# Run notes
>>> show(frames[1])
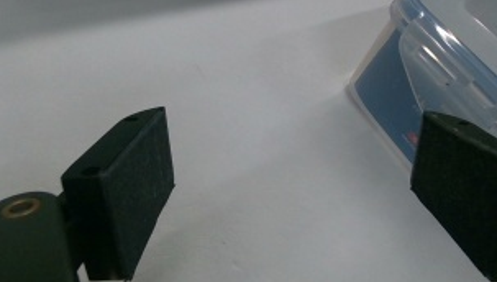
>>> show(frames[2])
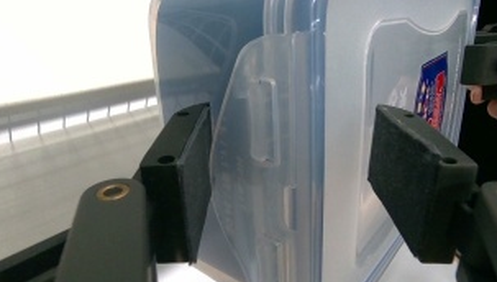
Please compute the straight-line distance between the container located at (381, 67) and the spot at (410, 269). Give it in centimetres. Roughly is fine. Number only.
41

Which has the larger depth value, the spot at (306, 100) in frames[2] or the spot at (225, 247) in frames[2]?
spot at (225, 247) in frames[2]

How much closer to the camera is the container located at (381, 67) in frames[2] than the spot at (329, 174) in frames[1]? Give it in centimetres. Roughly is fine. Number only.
3

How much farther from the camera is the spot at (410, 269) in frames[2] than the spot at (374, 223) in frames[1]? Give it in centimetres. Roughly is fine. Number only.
30

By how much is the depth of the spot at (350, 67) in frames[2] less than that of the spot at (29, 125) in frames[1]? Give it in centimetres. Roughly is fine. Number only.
4

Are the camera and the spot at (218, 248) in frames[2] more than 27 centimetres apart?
No

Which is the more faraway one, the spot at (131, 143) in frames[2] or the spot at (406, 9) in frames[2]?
spot at (131, 143) in frames[2]

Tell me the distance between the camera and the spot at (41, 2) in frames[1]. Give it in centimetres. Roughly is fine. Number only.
19

